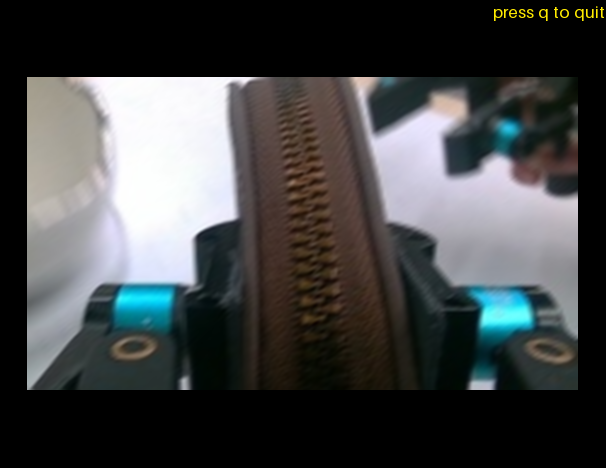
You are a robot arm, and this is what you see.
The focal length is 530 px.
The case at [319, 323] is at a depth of 8.7 cm.
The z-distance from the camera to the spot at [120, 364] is 6.9 cm.
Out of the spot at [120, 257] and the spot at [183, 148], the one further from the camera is the spot at [183, 148].
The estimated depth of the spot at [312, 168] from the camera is 10.4 cm.
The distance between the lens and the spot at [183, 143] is 41.4 cm.
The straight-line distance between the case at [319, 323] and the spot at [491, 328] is 2.8 cm.
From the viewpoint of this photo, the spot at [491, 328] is 8.8 cm away.
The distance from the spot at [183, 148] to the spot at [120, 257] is 15.5 cm.
